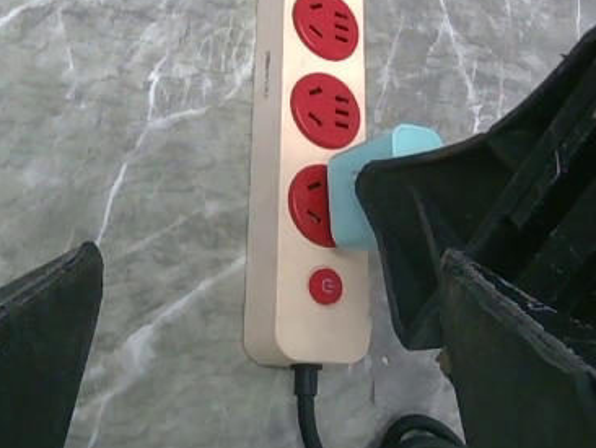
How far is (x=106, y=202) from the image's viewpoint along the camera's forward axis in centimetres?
25.7

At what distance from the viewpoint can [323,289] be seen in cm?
26.5

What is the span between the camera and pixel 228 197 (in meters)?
0.286

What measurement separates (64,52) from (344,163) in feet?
0.411

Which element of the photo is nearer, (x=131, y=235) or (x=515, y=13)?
(x=131, y=235)

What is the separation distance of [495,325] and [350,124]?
0.194 meters

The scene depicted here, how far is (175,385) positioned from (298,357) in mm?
50

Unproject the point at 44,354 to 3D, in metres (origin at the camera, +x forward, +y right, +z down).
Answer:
(0.118, -0.047, 0.024)

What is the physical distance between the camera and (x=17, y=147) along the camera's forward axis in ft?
0.798

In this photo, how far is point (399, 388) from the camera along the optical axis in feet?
1.019

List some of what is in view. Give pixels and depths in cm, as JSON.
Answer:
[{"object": "gold power strip", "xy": [311, 106], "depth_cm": 28.2}, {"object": "red switch", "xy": [328, 285], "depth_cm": 26.6}]

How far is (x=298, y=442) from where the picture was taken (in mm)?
278

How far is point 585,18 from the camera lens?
1.558 ft

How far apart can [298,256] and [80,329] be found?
135mm

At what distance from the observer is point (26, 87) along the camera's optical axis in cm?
25.0

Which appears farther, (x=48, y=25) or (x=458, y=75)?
(x=458, y=75)

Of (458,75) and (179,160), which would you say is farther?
(458,75)

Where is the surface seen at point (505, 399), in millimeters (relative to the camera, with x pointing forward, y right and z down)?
(104, 33, 28)
